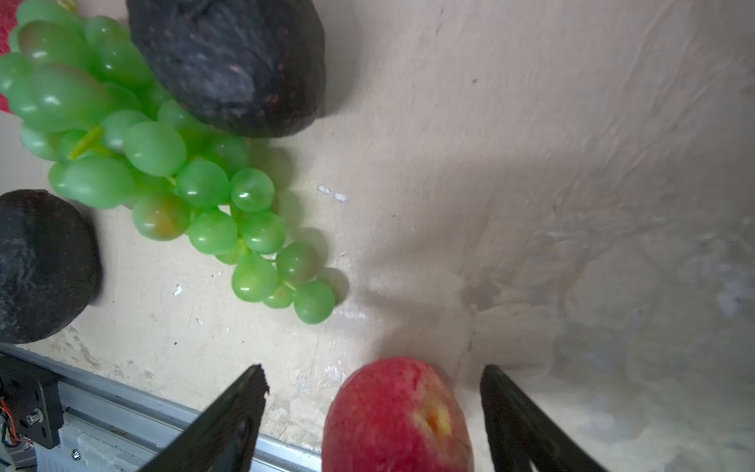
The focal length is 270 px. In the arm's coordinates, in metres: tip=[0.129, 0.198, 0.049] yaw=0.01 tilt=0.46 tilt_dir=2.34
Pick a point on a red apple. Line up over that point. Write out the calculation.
Red apple: pixel (394, 421)
Going straight down, the gripper lands at: (395, 333)
Error right in the picture ≈ 0.010 m
Error up in the picture ≈ -0.006 m
Picture right, in the arm's axes = (cos(yaw), sin(yaw)) = (cos(0.01), sin(0.01)) = (1.000, 0.010)
Picture up, in the arm's axes = (-sin(yaw), cos(yaw)) = (-0.010, 1.000)
Move = error right · picture right + error up · picture up = 0.010 · (1.000, 0.010) + (-0.006) · (-0.010, 1.000) = (0.010, -0.006) m
Target = tip + move = (0.129, 0.198) + (0.010, -0.006) = (0.139, 0.192) m
Distance to move = √(0.010² + (-0.006)²) = 0.012 m
Lined up to begin with (within 0.02 m)? 0.012 < 0.02, so yes
